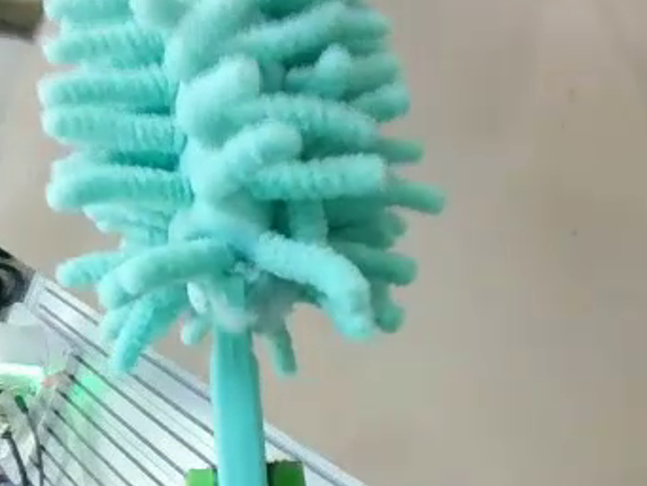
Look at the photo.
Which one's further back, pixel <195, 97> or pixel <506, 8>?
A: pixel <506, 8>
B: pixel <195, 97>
A: pixel <506, 8>
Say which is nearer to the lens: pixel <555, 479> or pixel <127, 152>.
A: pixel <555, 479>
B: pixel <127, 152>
B: pixel <127, 152>
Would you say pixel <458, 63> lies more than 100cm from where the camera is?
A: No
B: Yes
A: No
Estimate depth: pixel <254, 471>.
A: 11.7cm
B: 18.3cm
A: 11.7cm
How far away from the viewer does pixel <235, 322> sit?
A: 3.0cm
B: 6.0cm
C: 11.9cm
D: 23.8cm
C: 11.9cm
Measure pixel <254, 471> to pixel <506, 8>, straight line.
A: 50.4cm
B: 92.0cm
A: 50.4cm
